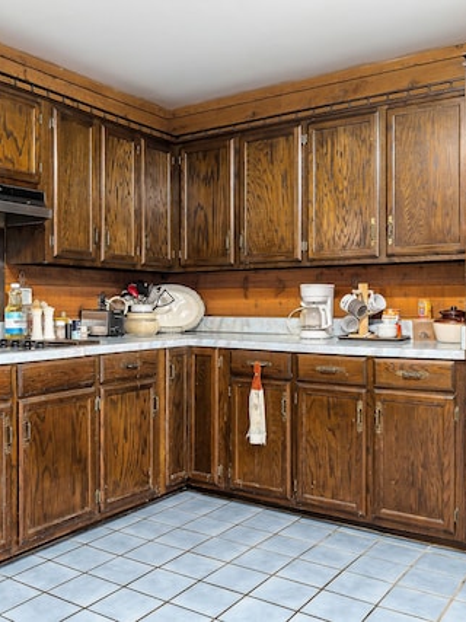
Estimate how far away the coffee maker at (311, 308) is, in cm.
373.0
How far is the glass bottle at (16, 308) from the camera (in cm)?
351.0
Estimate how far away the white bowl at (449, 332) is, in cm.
333.6
